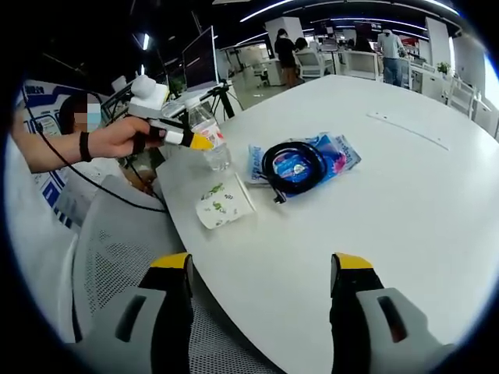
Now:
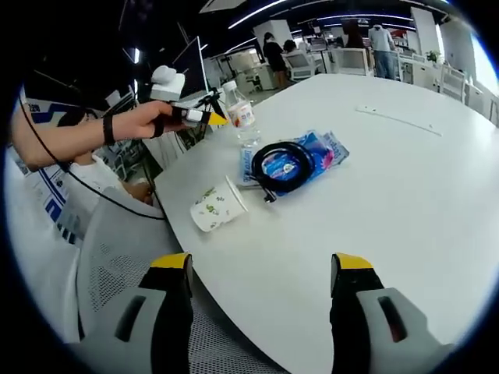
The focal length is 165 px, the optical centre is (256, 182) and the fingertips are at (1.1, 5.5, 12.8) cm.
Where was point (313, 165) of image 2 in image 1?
[324, 168]
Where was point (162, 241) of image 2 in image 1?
[162, 232]
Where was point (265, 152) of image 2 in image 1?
[276, 150]
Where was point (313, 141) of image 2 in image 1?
[326, 144]
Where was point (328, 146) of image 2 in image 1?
[340, 150]
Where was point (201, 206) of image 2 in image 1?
[207, 202]
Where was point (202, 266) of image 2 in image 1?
[203, 263]
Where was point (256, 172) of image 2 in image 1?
[266, 171]
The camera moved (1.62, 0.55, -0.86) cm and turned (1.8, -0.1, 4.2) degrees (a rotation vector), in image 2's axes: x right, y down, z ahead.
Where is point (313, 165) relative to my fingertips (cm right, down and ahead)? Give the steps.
Match in image 1: (324, 168)
Lens distortion: too large to triangulate
Estimated depth ≈ 26.7 cm
Right of the camera ≈ 9.6 cm
Down from the camera ≈ -2.8 cm
From the fingertips = (right, down, depth) - fingertips = (9.6, -2.8, 26.7) - (1.1, 5.5, 12.8) = (8.5, -8.3, 13.9) cm
Between the fingers? no
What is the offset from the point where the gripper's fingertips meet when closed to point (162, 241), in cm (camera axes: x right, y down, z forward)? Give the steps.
Match in image 1: (162, 232)
Lens distortion: too large to triangulate
Estimated depth ≈ 27.6 cm
Right of the camera ≈ -18.8 cm
Down from the camera ≈ 11.8 cm
From the fingertips = (right, down, depth) - fingertips = (-18.8, 11.8, 27.6) - (1.1, 5.5, 12.8) = (-19.9, 6.3, 14.8) cm
Between the fingers? no
